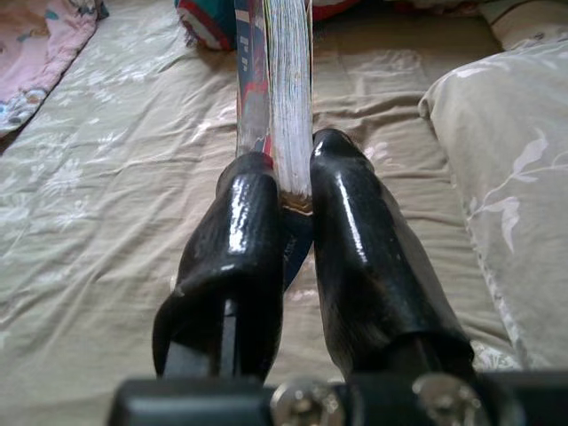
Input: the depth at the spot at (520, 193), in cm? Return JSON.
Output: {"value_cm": 36.3}
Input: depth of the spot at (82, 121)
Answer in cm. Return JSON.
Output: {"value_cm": 75.7}
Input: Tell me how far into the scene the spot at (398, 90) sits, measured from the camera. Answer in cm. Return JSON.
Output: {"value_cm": 63.6}
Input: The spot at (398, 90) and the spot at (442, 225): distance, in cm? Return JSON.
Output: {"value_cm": 29.8}
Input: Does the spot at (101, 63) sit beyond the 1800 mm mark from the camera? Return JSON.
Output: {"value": false}
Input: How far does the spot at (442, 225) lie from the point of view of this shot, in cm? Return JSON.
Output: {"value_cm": 45.5}
